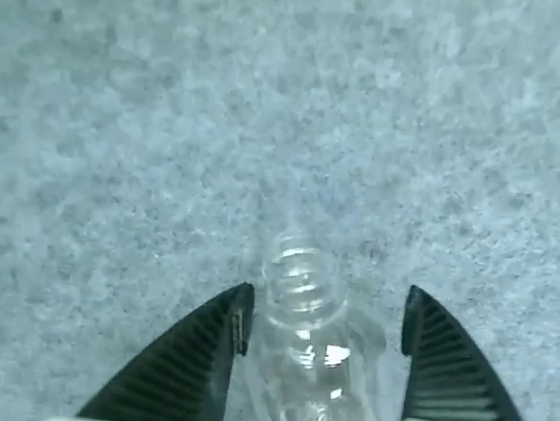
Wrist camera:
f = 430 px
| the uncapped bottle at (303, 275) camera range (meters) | 0.131 |
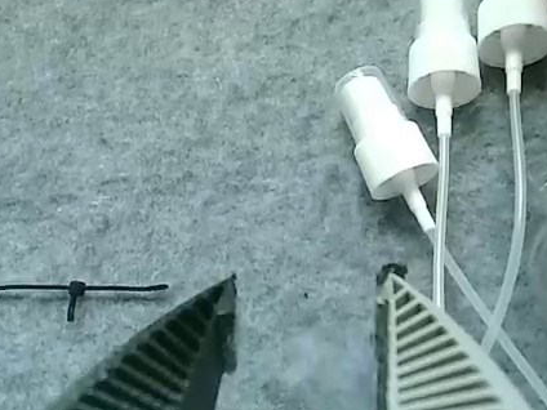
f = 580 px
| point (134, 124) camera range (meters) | 0.227 |
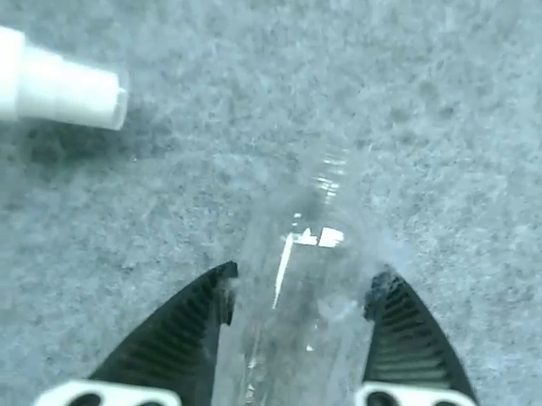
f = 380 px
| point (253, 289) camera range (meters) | 0.136 |
